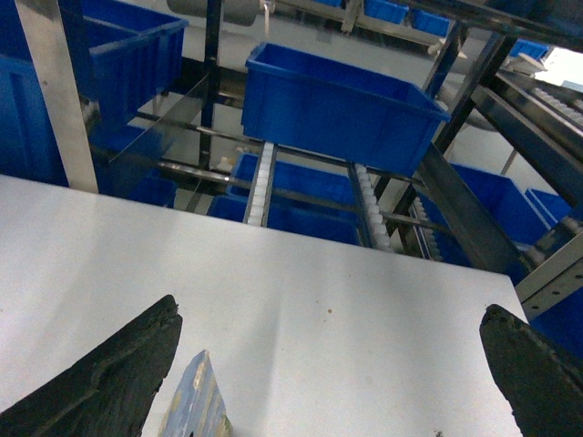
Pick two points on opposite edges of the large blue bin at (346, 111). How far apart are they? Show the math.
Physical span ≈ 43.8 cm
Opposite edges: (246, 86), (434, 133)
Span in pixels = √((434 − 246)² + (133 − 86)²) = 194 px
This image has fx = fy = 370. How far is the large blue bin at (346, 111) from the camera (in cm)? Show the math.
Distance from the camera = focal length × physical span / span in pixels = 370 × 43.8 / 194 = 83.5 cm
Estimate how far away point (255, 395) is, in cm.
34.0
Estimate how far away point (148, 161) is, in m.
0.679
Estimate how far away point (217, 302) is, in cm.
39.8
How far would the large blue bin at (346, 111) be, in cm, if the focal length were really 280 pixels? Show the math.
Distance from the camera = focal length × physical span / span in pixels = 280 × 43.8 / 194 = 63.2 cm
